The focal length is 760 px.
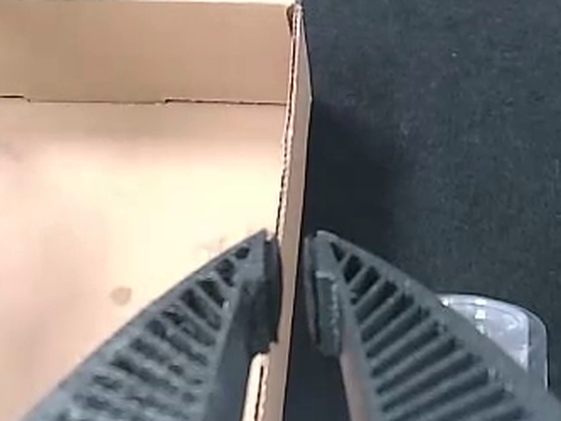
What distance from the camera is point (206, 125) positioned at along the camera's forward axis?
0.863ft

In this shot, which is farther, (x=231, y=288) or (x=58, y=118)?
(x=58, y=118)

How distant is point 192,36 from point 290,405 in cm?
11.3

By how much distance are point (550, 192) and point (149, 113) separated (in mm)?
137

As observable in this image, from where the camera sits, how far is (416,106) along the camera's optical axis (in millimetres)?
249

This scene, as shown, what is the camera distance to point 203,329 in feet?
0.358

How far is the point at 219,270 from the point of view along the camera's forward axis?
0.124m

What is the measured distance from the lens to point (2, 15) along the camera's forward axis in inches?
9.38

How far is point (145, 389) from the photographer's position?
99 millimetres

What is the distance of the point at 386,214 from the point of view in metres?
0.234

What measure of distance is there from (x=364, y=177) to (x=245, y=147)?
4.3 cm

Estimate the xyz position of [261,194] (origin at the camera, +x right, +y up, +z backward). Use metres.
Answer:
(-0.006, 0.005, -0.249)

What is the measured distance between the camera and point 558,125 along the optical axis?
239 millimetres

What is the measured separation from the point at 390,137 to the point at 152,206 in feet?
0.263

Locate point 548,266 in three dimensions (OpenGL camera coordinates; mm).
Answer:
(78, -17, -221)

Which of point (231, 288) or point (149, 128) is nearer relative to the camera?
point (231, 288)

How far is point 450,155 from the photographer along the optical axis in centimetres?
24.0

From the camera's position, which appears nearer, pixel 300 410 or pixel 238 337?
pixel 238 337

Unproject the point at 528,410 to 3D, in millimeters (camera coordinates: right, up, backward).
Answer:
(29, -24, -92)

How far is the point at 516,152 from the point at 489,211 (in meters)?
0.023

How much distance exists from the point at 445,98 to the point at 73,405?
0.594ft
